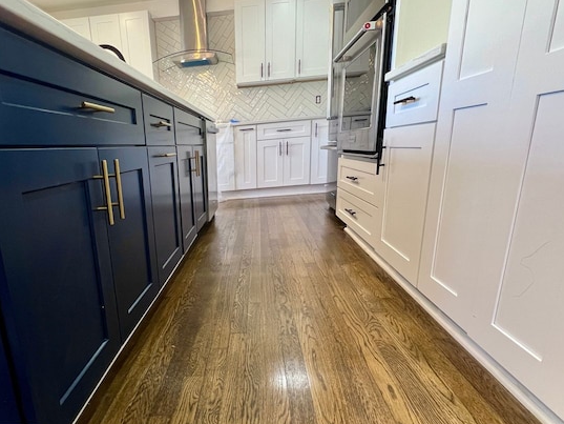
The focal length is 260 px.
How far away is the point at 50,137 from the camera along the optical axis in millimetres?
557

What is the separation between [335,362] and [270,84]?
349 centimetres

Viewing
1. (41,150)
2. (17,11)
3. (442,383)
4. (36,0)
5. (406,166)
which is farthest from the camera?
(36,0)

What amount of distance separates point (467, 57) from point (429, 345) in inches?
38.0

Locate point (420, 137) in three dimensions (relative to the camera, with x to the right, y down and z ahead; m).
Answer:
(0.57, -0.31, 1.03)

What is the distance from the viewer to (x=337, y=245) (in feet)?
5.95

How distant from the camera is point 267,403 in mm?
749

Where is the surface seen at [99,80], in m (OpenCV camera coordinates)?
(-0.47, -0.35, 0.72)

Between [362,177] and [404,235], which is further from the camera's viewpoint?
[362,177]

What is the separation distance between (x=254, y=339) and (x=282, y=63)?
3240mm

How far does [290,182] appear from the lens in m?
3.41

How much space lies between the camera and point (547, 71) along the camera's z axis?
54cm

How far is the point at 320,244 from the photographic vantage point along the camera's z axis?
1.84 meters

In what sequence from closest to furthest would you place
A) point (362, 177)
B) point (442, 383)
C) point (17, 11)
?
point (17, 11), point (442, 383), point (362, 177)

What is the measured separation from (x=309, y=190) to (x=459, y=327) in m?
2.79

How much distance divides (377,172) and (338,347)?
35.6 inches

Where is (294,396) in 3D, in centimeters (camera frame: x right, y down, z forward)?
(4, 51, 76)

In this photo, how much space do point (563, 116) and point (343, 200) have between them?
4.94 feet

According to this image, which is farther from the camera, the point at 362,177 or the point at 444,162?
the point at 362,177

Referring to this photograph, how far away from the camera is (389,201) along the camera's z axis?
4.27 ft

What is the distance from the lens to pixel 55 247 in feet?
1.89

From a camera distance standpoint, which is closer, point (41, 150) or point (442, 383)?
point (41, 150)

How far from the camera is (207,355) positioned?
93cm
